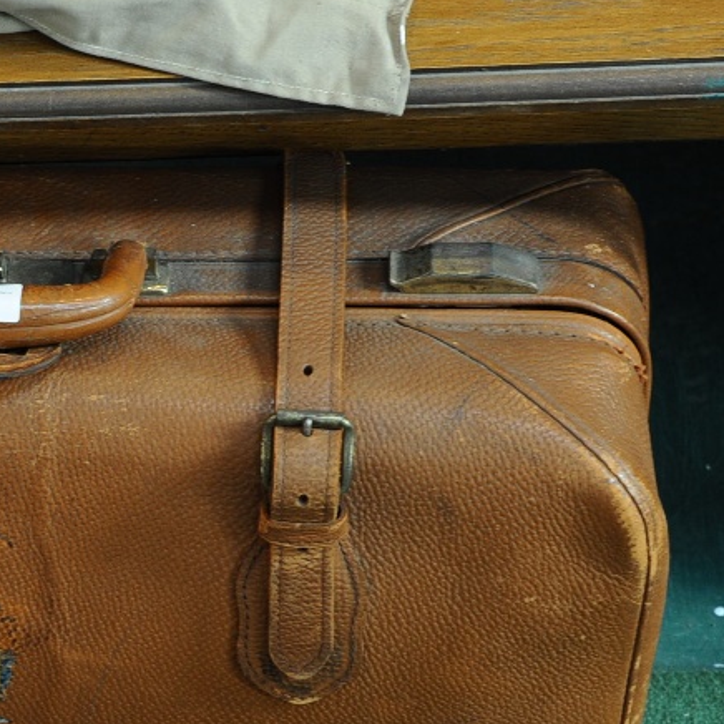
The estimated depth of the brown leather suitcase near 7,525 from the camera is 127 cm.
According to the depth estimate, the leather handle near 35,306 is 122 cm from the camera.
